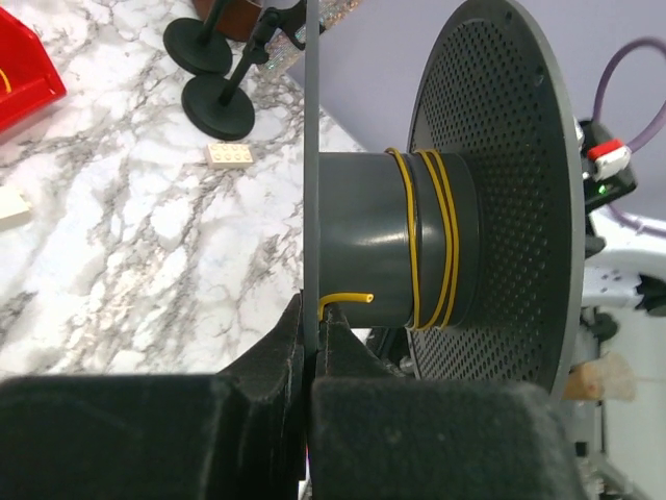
Pixel 121,324 is how far from the camera in cm?
~44.9 centimetres
Estimate the true distance between pixel 121,324 and pixel 476,81. Give it in cm.
~43.9 centimetres
Could you estimate how far pixel 476,81 is from the camera in cm?
~15.5 centimetres
What's the camera depth reading for pixel 138,225 in cm?
~50.2 centimetres
Say the depth of pixel 165,44. Give it in cm.
~62.4 centimetres
Checking: how far is pixel 165,44 from pixel 138,225 in cm?
~31.4 centimetres
Distance from camera to pixel 364,273: does it exceed 7 centimetres? (Y/N)
Y
how far away is pixel 349,144 from the camera in this shot
Give it in cm.
~79.3 centimetres
